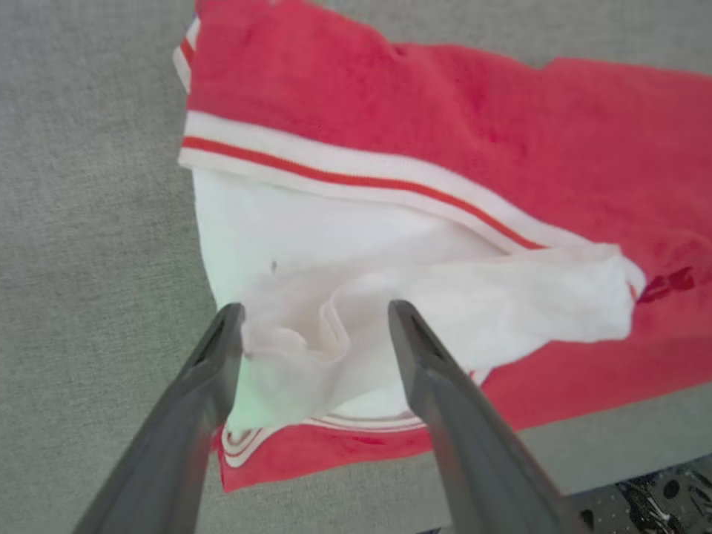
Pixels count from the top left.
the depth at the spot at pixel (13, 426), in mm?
127 mm

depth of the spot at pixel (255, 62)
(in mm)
106 mm

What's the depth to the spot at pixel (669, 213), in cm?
14.8 cm

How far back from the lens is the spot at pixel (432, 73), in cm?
12.0 cm

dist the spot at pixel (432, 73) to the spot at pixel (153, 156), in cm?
10.2 cm

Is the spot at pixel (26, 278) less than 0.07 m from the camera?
no

